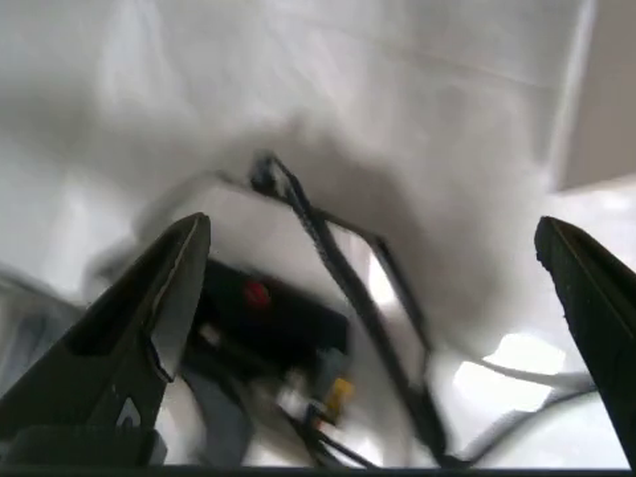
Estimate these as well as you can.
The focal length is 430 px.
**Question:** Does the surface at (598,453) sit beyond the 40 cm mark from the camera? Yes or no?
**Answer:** Yes

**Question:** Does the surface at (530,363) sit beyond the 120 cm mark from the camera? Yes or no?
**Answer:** No

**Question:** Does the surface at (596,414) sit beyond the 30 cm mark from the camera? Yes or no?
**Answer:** Yes

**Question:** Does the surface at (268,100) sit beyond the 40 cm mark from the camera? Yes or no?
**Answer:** Yes

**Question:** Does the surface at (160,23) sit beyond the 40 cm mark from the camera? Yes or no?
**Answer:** Yes

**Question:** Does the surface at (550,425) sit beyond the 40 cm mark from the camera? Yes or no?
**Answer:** Yes

